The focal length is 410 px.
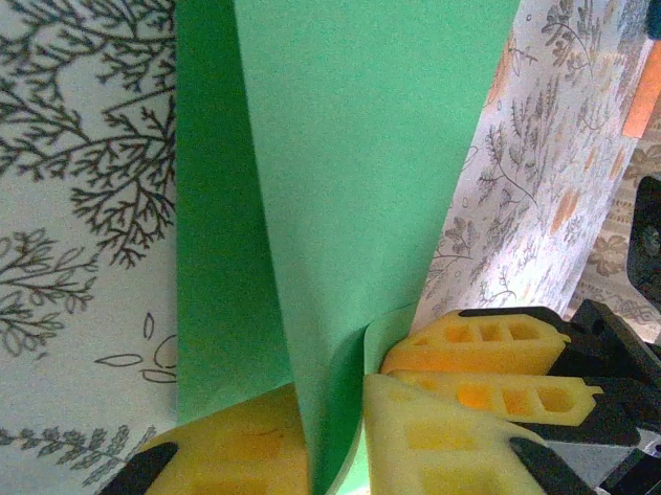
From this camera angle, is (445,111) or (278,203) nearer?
(278,203)

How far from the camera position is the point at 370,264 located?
0.364 feet

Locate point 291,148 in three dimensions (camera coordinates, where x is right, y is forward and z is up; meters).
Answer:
(-0.007, 0.075, 0.018)

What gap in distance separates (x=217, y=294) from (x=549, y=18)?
0.162 meters

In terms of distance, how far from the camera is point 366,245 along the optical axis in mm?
106

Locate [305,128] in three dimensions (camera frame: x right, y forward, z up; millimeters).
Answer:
(-5, 76, 22)

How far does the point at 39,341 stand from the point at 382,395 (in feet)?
0.189

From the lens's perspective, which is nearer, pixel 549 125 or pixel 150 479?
pixel 150 479

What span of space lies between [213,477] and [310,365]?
0.033m

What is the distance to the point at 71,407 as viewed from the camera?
2.51 inches

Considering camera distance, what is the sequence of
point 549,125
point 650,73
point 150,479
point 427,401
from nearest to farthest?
point 150,479
point 427,401
point 549,125
point 650,73

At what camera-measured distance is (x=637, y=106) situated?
0.384 metres

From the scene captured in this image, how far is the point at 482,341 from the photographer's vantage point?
146 mm

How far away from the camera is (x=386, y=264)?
11.8cm

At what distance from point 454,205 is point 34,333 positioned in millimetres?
129

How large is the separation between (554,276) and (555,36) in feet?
0.990

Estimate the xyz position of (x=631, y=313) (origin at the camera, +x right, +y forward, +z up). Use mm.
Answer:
(461, 613, -101)

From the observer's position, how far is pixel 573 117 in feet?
0.773

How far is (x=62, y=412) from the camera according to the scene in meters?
0.063

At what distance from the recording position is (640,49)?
1.042 feet

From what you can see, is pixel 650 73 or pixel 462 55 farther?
pixel 650 73

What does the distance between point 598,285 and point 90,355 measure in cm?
74.3

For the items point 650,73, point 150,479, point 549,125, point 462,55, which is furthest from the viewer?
point 650,73
